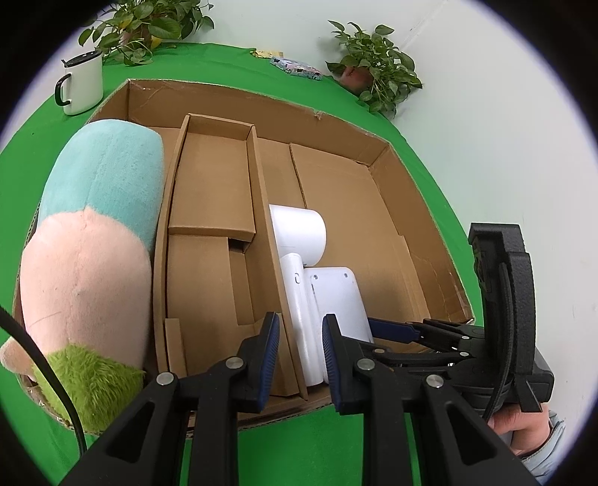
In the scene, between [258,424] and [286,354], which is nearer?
[258,424]

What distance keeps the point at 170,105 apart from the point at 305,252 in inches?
10.48

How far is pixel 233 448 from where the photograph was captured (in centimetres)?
4.6

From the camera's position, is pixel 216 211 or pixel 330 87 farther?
pixel 330 87

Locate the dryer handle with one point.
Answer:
[299,318]

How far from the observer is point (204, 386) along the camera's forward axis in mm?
65

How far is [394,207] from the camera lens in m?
0.351

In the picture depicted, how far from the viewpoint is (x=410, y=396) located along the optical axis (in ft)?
0.203

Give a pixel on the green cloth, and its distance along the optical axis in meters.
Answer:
(299,441), 0.155 meters

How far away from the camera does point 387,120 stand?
0.777 metres

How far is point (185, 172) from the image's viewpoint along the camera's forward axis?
0.546ft

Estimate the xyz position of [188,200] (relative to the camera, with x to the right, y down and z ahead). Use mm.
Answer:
(-87, -45, 157)

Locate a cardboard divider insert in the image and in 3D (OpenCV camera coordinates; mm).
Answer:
(213, 180), at (-75, -67, 177)

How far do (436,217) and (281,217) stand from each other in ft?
1.599

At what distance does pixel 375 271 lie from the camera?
0.278 m

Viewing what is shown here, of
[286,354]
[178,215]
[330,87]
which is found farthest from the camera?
[330,87]

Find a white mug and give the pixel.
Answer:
[82, 82]

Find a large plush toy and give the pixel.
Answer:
(90, 243)

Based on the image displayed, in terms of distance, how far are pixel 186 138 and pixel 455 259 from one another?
0.553 metres

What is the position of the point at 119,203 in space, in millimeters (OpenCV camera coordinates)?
(-90, -27, 84)

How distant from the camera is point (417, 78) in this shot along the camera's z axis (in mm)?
608

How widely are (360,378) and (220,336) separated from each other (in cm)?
9.5
